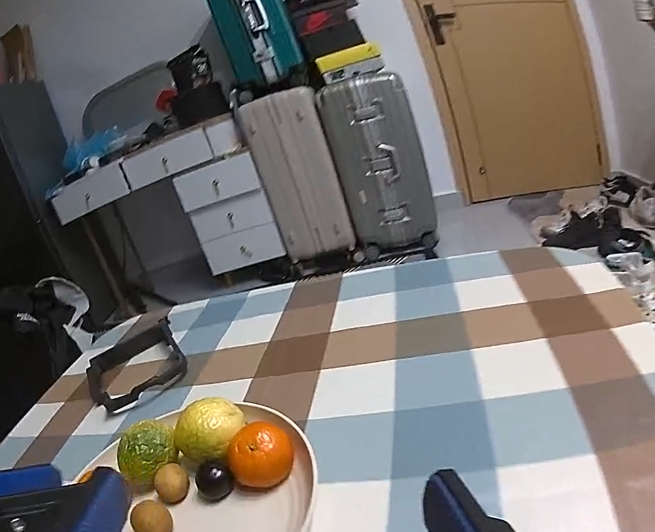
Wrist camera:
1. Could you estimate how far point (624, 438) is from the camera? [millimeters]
220 millimeters
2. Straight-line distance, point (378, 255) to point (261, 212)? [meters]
0.593 meters
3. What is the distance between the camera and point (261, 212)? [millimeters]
2072 millimeters
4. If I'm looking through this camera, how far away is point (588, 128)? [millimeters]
2358 millimeters
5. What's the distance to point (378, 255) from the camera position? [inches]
83.4 inches
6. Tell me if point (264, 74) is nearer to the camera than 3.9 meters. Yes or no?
yes
